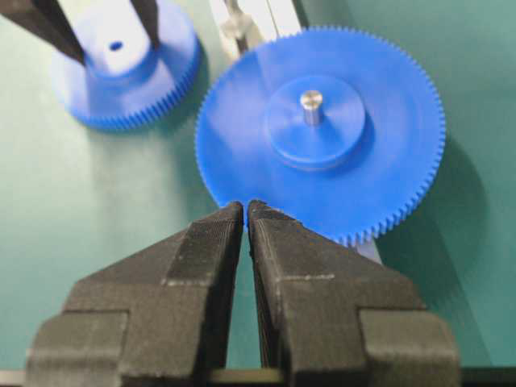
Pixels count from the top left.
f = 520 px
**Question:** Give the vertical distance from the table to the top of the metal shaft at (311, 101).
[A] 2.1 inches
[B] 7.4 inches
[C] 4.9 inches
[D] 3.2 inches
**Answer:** D

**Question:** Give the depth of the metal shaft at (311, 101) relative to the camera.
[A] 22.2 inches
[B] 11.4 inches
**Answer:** B

